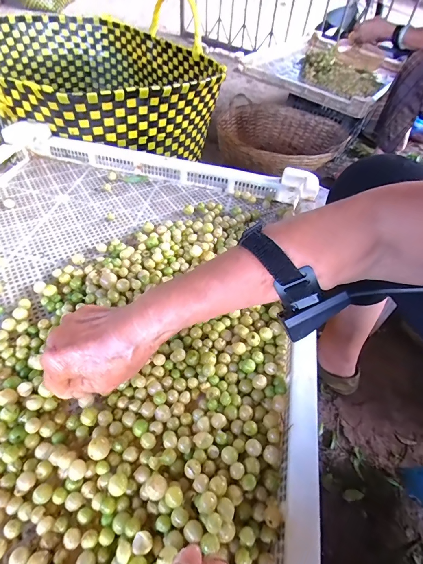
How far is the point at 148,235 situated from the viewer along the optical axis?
1.680 feet

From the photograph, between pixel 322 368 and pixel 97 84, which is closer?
pixel 322 368

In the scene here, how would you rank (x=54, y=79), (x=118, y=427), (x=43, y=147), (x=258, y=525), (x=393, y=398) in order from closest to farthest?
1. (x=258, y=525)
2. (x=118, y=427)
3. (x=43, y=147)
4. (x=393, y=398)
5. (x=54, y=79)

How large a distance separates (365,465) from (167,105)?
83.6 cm

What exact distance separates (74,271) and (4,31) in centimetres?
97.4

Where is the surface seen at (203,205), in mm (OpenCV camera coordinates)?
(-15, -141, 579)

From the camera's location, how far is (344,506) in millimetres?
576

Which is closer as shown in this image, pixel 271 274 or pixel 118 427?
pixel 271 274

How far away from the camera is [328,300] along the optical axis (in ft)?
1.001

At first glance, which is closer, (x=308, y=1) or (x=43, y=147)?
(x=43, y=147)

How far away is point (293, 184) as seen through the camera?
0.598 meters

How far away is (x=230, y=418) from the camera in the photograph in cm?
32.5

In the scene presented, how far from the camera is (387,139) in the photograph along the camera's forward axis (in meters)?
1.439

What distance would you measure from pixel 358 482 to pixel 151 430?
1.668ft

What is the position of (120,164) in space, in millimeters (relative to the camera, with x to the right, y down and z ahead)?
(-184, -236, 636)

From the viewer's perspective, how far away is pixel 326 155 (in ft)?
4.002

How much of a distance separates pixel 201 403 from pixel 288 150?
158.9 cm

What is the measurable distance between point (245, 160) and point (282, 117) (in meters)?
0.514

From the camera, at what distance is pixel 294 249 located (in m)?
0.267

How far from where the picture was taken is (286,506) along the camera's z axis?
0.869ft

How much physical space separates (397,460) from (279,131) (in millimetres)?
1499

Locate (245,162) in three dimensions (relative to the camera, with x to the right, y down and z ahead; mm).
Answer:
(133, -473, 1253)

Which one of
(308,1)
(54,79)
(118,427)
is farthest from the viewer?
(308,1)
